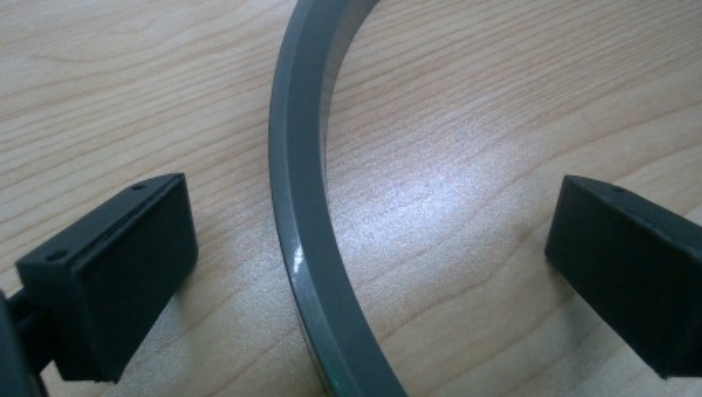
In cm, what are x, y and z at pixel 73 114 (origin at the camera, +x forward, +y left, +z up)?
(11.0, 8.5, 2.6)

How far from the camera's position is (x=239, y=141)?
0.107 metres

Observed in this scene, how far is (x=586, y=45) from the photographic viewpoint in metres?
0.126

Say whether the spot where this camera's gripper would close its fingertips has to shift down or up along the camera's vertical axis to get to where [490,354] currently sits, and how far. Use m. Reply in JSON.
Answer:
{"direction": "down", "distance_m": 0.031}

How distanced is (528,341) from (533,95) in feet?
0.252

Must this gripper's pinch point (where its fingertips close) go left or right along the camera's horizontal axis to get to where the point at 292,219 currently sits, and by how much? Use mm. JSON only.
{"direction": "left", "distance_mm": 22}

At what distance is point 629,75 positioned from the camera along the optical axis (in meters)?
0.121

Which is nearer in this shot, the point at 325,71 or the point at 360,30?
the point at 325,71

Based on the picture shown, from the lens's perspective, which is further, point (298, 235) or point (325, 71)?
point (325, 71)

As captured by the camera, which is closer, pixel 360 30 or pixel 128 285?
pixel 128 285

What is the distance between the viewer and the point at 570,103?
0.380ft

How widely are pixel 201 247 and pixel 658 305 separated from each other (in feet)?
0.321

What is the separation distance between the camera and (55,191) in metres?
0.100

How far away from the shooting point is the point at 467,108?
11.4cm

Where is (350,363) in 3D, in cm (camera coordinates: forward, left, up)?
(6.4, 0.0, -3.0)

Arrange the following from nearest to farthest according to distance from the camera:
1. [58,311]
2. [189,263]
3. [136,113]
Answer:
1. [58,311]
2. [189,263]
3. [136,113]

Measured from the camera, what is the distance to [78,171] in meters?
0.102

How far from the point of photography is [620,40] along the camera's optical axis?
12.7 cm

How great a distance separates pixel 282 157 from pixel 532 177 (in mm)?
73

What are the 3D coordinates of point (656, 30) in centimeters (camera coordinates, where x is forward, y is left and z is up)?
(12.9, -11.2, 6.1)

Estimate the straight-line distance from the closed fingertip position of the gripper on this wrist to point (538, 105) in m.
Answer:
0.063

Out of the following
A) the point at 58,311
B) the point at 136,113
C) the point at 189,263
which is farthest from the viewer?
the point at 136,113

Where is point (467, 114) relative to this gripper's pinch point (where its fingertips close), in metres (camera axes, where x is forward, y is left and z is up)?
(0.001, -0.027, 0.033)

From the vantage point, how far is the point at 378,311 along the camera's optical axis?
8.9 centimetres

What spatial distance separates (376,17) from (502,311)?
10.5 centimetres

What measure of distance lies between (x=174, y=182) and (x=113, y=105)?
0.057 m
